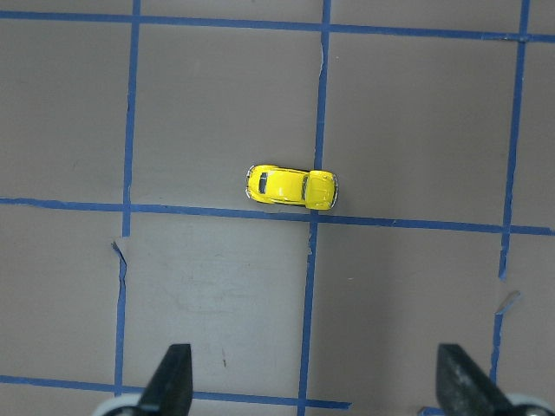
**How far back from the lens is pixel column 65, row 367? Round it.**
Its depth is about 21in.

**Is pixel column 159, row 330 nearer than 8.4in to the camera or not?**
no

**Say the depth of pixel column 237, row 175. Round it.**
Around 20in.

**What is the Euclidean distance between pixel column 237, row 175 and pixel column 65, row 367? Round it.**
Somewhere around 13in.

